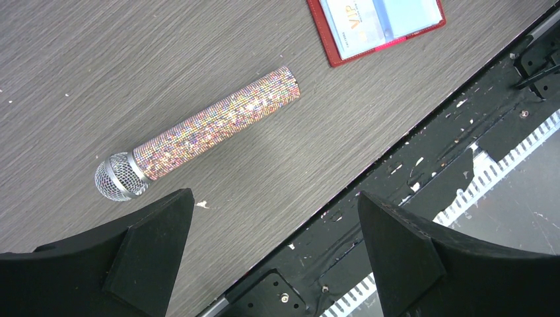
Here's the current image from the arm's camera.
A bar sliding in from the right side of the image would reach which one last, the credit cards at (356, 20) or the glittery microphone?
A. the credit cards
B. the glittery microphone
B
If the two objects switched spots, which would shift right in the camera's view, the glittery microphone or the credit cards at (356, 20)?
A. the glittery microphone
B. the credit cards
A
